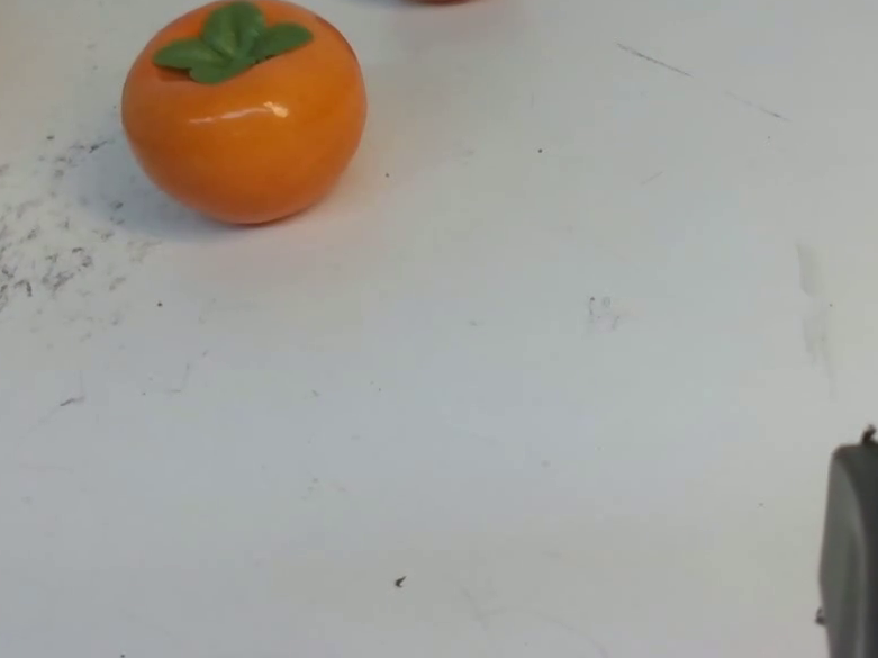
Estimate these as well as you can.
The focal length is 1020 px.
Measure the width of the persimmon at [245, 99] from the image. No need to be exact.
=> Looks like 3 inches.
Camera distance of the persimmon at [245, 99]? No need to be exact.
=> Its depth is about 13 inches.
